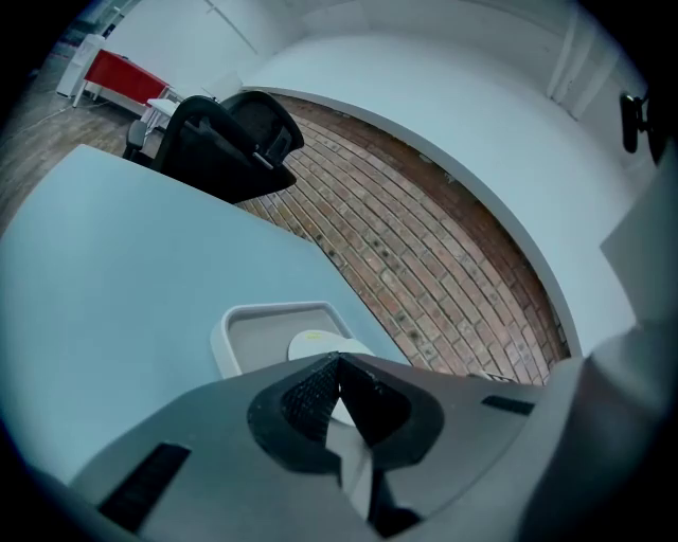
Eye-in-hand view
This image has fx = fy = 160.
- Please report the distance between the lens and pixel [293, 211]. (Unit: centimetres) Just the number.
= 86.5
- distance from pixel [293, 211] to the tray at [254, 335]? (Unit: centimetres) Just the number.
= 84.3
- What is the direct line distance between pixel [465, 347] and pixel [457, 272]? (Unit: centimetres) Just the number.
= 32.6
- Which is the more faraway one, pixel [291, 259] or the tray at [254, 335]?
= pixel [291, 259]
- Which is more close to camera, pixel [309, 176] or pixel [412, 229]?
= pixel [412, 229]
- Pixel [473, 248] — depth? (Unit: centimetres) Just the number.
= 56.2
